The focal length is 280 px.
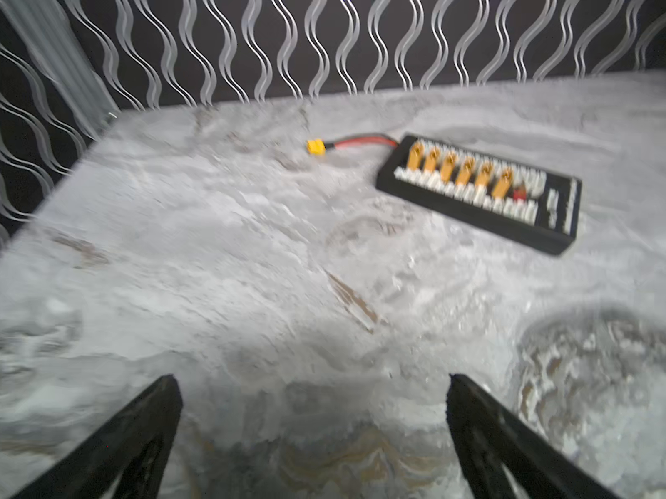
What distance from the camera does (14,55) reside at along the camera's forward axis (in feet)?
0.84

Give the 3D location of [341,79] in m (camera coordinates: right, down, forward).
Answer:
(0.011, -0.230, 0.394)

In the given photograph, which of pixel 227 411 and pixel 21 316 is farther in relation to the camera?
pixel 21 316

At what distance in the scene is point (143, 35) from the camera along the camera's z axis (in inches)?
13.51

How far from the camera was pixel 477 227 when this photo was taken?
0.23m

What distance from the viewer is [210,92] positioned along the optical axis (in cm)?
39.3

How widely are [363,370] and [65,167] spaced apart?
38.8 centimetres

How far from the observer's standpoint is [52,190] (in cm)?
28.6

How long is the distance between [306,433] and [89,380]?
133 millimetres

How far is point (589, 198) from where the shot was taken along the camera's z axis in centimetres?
24.7

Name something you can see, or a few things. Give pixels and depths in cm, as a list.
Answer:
- black-and-yellow battery board [479,190]: 22.7 cm

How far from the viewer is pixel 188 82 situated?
15.10 inches

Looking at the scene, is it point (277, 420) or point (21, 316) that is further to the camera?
point (21, 316)

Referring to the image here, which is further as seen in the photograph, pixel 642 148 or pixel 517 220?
pixel 642 148

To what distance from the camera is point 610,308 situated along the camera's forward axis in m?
0.19

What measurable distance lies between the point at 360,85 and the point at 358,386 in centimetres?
38.3

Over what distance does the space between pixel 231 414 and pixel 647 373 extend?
22.4 centimetres

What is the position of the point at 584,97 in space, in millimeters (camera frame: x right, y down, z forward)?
(306, -175, 354)
